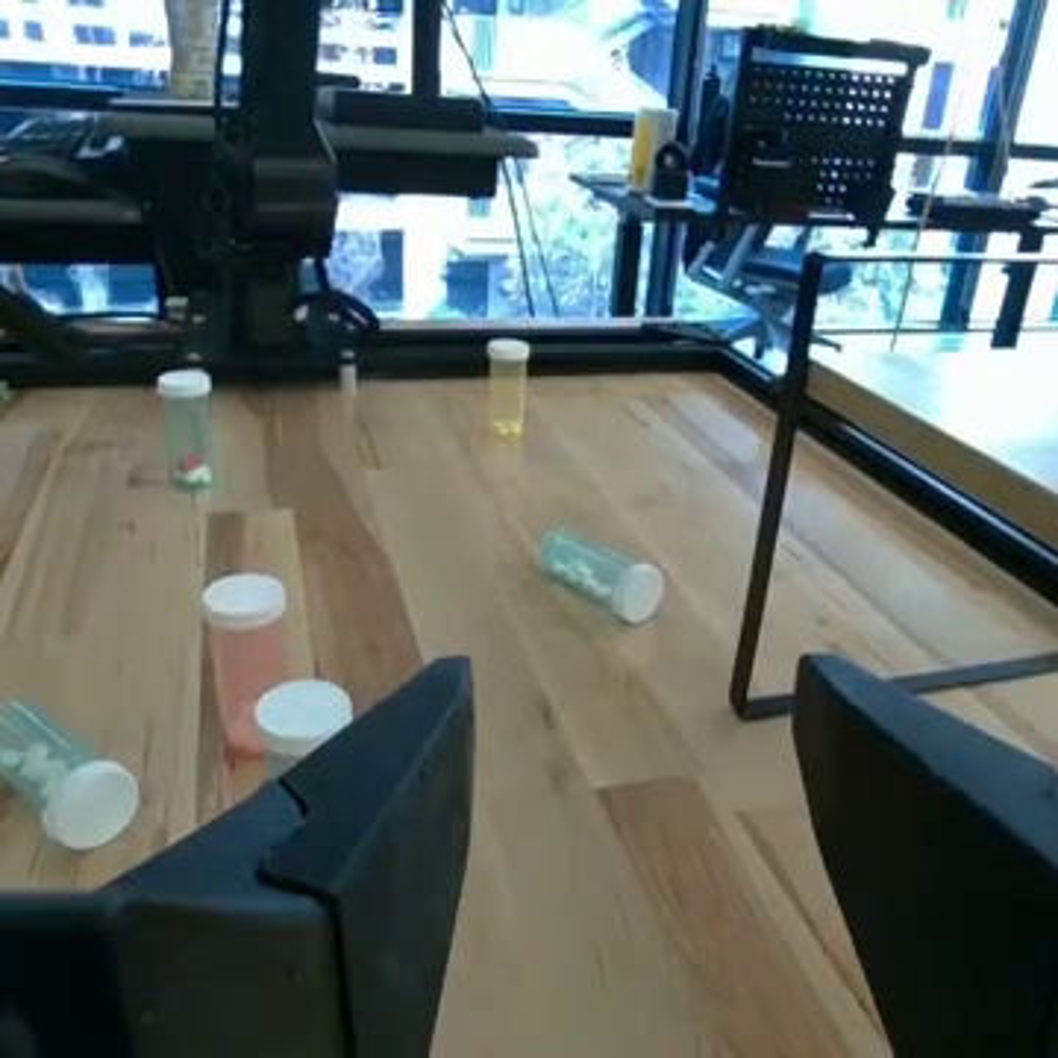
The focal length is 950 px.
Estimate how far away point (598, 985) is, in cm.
26.1
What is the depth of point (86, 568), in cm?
44.2
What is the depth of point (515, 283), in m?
3.427
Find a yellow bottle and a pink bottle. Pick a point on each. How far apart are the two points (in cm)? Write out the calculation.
Yellow bottle: pixel (504, 351), depth ≈ 63.0 cm
Pink bottle: pixel (242, 601), depth ≈ 31.1 cm
Gap in the image plane ≈ 15.7 cm
Depth gap = 63.0 − 31.1 = 31.9 cm
Distance = √(gap in the image plane² + depth gap²) = √(15.7² + 31.9²) = 35.6 cm
